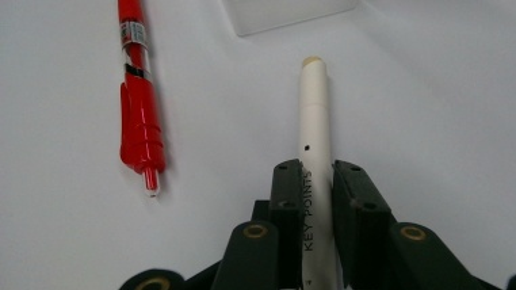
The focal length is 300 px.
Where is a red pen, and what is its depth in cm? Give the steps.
Pixel: (142, 145)
Edge pixels: (121, 98), (155, 97)
Span in the image = sqrt((155 - 121)^2 + (98 - 97)^2) = 34 px
Real span: about 1.4 cm
Depth = focal length * real span / span in the image = 300 * 1.4 / 34 = 12.4 cm
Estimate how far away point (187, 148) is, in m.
0.126
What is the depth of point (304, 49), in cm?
15.1
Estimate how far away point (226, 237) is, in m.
0.109
